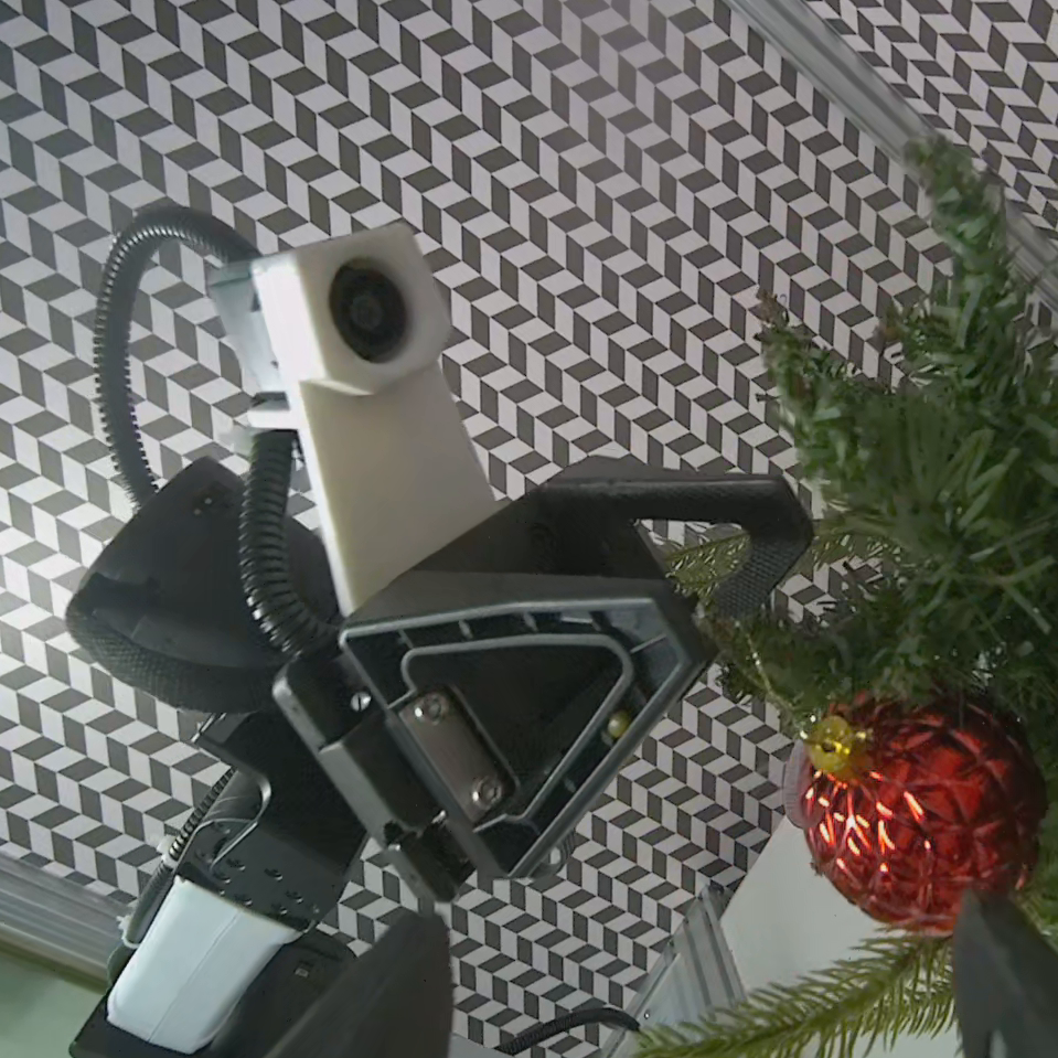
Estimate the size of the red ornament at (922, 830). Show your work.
True size: about 4.5 cm
Edges: (922, 705), (922, 930)
Apparent size = 930 - 705 = 225 px
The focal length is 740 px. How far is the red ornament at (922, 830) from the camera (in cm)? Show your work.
Depth = focal length * true size / apparent size = 740 * 4.5 / 225 = 14.8 cm
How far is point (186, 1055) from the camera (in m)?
0.327
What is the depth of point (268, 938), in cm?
28.4
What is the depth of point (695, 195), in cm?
69.7
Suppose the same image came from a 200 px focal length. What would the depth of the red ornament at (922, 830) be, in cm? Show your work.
Depth = focal length * true size / apparent size = 200 * 4.5 / 225 = 4.0 cm
